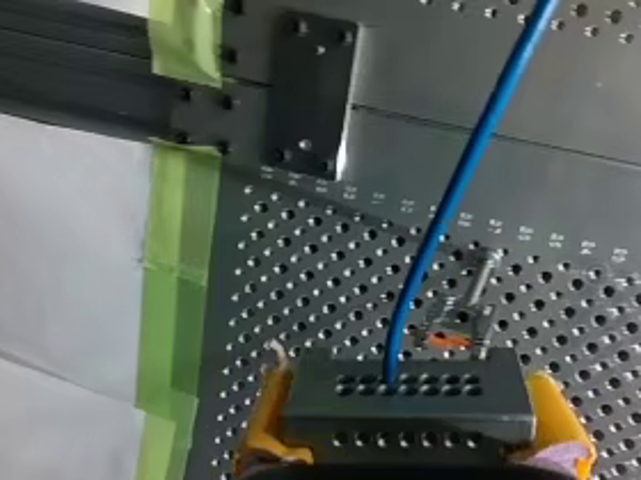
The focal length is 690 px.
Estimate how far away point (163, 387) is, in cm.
53.9
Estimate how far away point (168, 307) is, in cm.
51.8
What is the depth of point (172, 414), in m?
0.544
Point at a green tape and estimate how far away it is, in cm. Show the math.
Location: (181, 67)
Edge pixels: (152, 43), (220, 43)
Apparent span = 220 - 152 = 68 px
Real span ~ 4.7 cm
Depth = focal length * real span / apparent span = 690 * 4.7 / 68 = 47.7 cm
